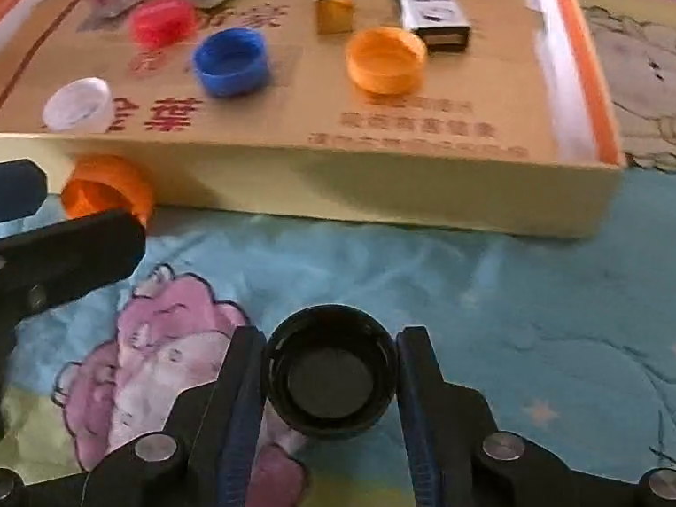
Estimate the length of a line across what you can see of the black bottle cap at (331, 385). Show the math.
Physical size: about 3.0 cm
Edges: (331, 304), (331, 438)
Size in the image = 438 - 304 = 134 px
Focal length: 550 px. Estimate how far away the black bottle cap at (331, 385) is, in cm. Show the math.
Distance = focal length * physical size / size in the image = 550 * 3.0 / 134 = 12.3 cm
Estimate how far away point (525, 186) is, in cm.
14.4
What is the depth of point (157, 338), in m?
0.149
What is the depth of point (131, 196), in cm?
15.9
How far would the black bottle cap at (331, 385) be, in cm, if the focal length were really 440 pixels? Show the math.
Distance = focal length * physical size / size in the image = 440 * 3.0 / 134 = 9.9 cm
